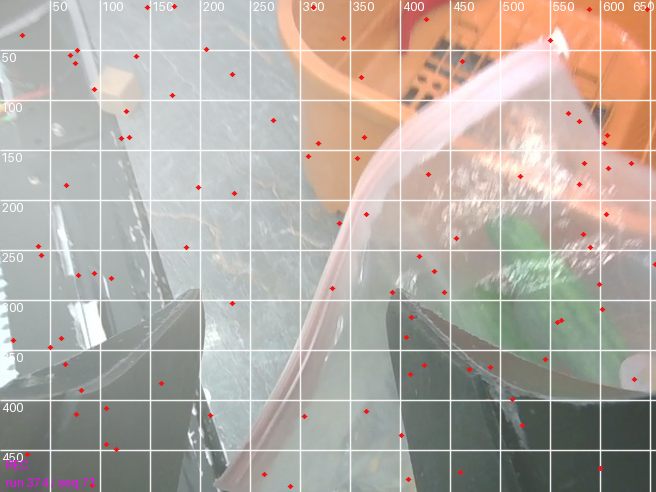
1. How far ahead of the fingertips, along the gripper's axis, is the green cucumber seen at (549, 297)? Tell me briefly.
Looks like 28 millimetres.
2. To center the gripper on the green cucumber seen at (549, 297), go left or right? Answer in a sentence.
It's right for the green cucumber seen at (549, 297).
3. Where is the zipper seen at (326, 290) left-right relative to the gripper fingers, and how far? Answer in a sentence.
It comes to 10 millimetres to the right.
